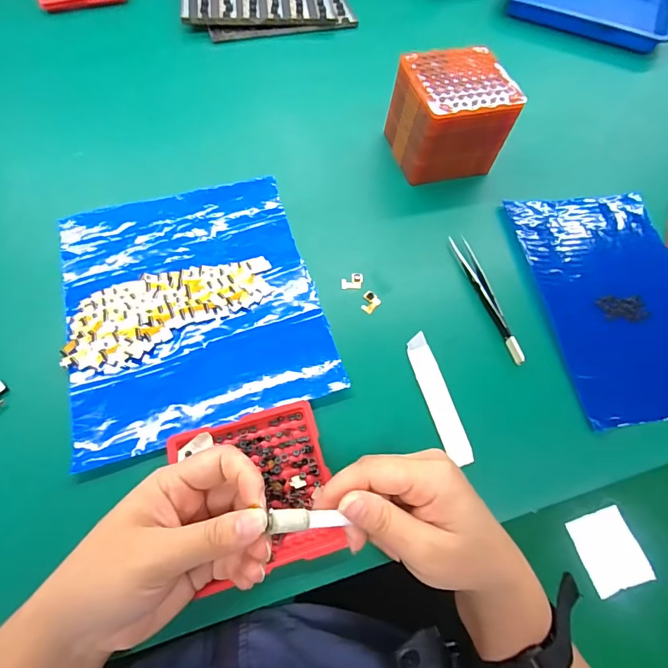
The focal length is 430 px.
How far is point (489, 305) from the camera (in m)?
0.355
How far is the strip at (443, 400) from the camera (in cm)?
32.2
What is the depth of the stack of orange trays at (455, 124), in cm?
40.8
